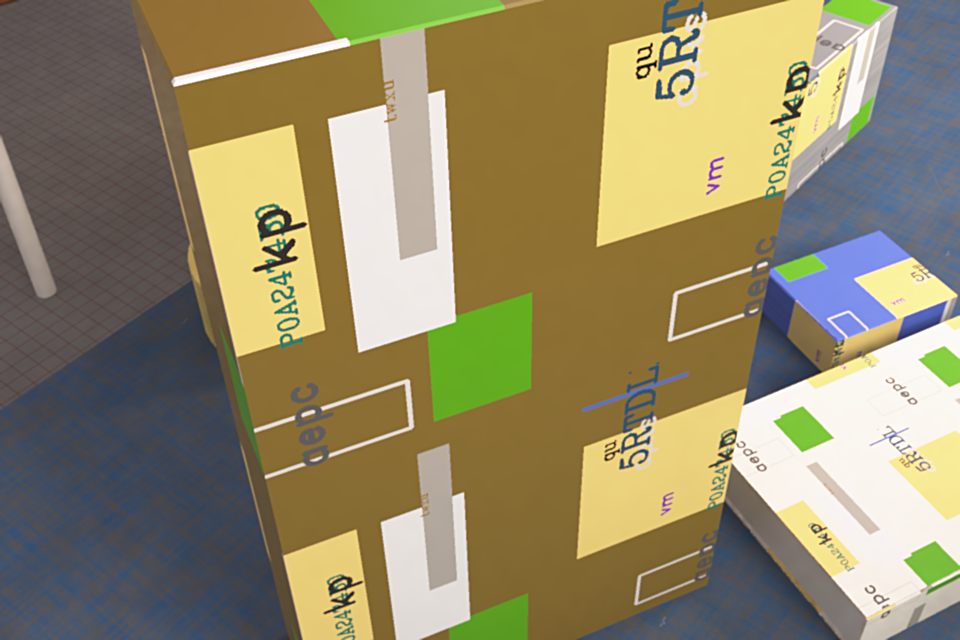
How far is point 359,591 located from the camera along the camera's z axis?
1.385 ft

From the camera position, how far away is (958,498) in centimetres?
53.3

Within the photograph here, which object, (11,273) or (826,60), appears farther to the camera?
(11,273)

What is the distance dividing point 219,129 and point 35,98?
1910mm

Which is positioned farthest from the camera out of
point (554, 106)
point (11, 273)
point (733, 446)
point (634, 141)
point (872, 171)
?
point (11, 273)

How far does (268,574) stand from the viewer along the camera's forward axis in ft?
1.788

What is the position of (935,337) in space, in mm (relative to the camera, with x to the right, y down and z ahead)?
(246, 9, 613)

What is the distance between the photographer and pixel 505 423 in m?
0.395

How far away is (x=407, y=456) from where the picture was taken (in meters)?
0.385

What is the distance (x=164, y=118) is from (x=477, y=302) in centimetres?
10.7

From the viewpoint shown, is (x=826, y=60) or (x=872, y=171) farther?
(x=872, y=171)

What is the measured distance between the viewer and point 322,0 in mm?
293

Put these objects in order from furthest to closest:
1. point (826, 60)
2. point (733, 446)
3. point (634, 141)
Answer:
1. point (826, 60)
2. point (733, 446)
3. point (634, 141)

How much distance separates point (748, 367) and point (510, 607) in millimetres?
141

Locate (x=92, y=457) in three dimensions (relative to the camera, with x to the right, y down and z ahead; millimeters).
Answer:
(-206, 73, 602)

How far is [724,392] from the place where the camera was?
1.442 ft

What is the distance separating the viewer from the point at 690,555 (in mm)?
510

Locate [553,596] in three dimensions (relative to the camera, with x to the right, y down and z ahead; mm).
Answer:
(31, 118, 483)

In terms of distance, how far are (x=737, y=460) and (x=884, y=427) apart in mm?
79

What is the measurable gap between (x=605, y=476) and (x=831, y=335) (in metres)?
0.232

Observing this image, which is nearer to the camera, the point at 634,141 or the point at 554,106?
the point at 554,106

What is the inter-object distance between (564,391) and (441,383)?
5.1cm

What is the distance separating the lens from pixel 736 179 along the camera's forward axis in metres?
0.366
